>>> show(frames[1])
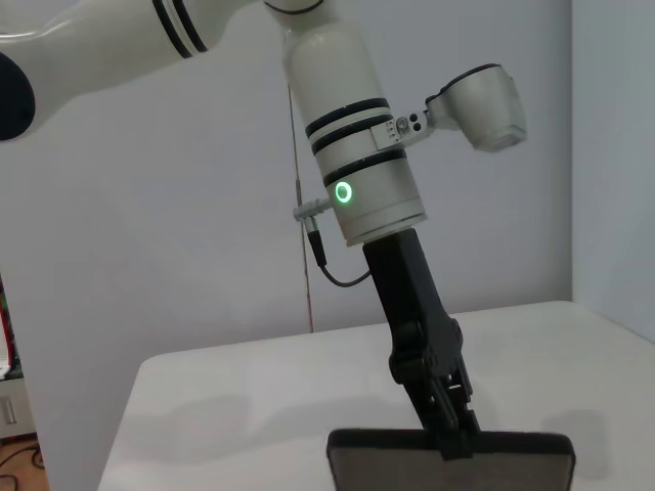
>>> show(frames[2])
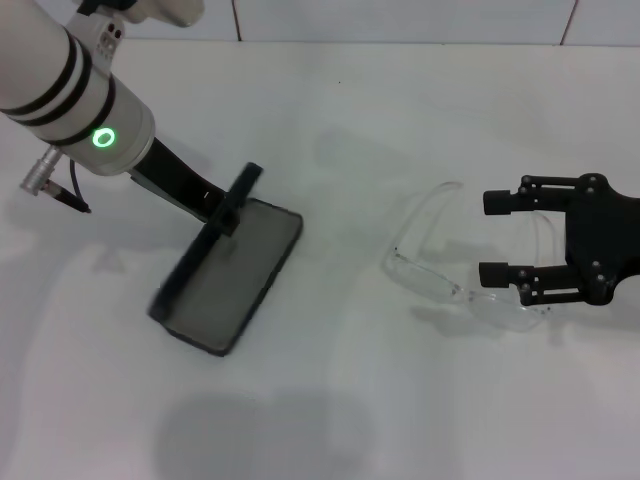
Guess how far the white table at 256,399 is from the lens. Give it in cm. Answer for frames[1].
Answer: 62.8 centimeters.
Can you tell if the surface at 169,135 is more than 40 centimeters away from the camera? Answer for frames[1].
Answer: Yes.
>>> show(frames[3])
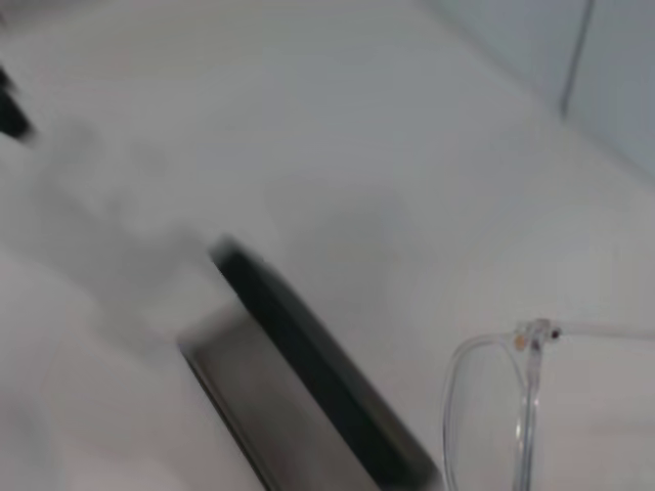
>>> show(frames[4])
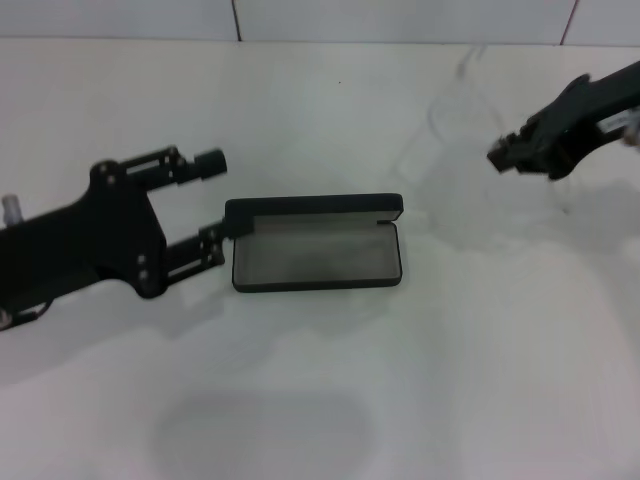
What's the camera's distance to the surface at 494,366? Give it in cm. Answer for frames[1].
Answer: 66.7 centimeters.
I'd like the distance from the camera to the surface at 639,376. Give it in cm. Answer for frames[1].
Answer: 62.5 centimeters.
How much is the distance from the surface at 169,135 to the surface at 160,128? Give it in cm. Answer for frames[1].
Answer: 1.3 centimeters.
